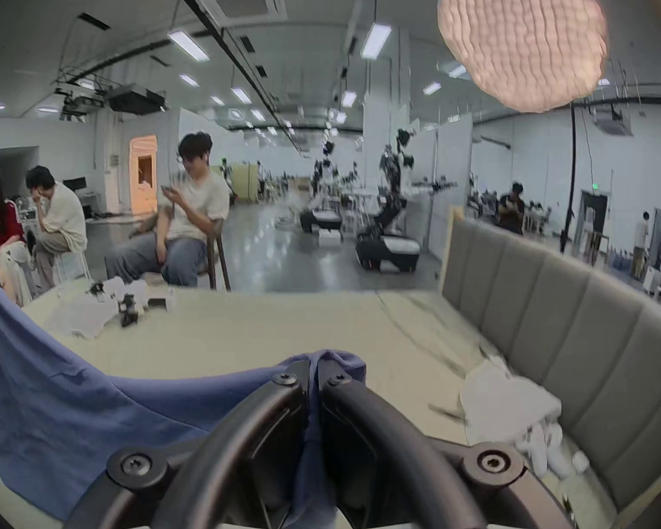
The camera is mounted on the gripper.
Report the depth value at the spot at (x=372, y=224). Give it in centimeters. 272.9
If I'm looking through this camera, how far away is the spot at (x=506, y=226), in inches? 137.3
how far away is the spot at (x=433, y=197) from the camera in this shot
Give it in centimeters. 321.1
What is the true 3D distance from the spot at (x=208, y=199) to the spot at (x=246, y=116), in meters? 6.782
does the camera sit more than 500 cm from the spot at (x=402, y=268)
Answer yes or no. no
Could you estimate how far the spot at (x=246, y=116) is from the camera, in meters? 6.500
